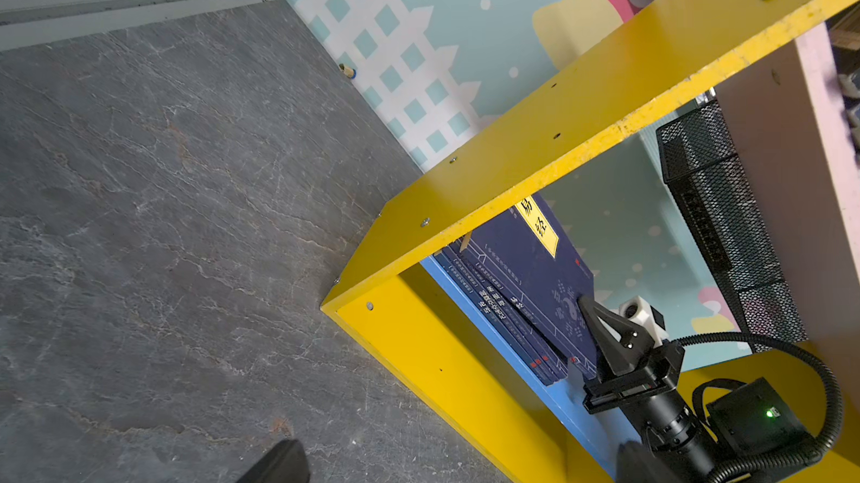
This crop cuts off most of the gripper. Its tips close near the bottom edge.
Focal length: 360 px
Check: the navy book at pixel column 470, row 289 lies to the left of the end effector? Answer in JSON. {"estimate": false}
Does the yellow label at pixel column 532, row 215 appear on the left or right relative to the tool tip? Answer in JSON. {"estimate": "right"}
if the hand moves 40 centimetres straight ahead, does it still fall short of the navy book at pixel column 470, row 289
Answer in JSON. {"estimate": false}
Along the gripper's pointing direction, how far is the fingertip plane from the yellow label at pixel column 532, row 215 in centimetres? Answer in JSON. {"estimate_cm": 29.6}
